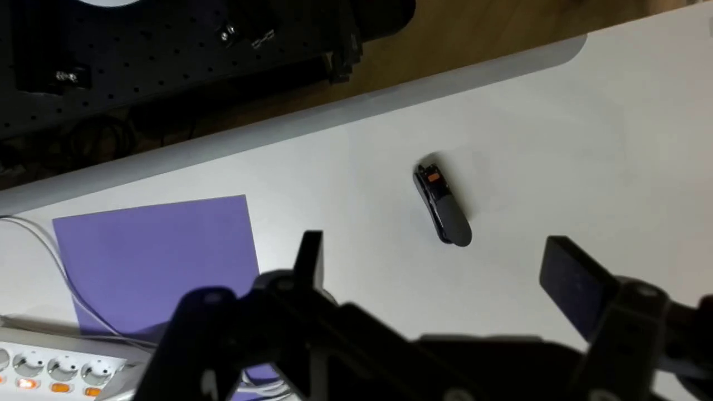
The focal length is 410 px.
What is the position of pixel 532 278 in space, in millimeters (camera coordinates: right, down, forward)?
(286, 124, 673)

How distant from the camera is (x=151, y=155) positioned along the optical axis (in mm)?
572

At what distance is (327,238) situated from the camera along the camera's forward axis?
0.613m

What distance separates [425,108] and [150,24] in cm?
38.6

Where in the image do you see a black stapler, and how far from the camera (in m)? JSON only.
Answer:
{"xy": [443, 206], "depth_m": 0.581}

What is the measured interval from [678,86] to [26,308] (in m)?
1.033

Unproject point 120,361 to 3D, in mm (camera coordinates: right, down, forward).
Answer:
(-326, 217, 559)

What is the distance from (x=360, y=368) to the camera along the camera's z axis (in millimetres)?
81

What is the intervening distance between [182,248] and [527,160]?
0.534 m

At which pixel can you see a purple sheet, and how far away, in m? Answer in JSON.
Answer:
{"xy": [161, 250], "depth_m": 0.583}

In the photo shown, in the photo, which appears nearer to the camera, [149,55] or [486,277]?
[149,55]

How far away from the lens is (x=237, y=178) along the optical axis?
581mm

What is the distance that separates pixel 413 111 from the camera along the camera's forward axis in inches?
23.69

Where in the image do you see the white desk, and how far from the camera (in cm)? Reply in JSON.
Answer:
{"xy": [556, 140], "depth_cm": 64.0}

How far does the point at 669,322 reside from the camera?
0.365 ft

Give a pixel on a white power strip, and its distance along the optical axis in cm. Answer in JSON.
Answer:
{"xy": [43, 361], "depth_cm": 56.2}

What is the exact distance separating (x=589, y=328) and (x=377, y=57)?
4.687 ft

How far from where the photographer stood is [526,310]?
681mm

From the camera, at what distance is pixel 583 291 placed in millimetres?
133

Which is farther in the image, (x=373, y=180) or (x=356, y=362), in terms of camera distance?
(x=373, y=180)

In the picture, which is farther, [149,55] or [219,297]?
[149,55]
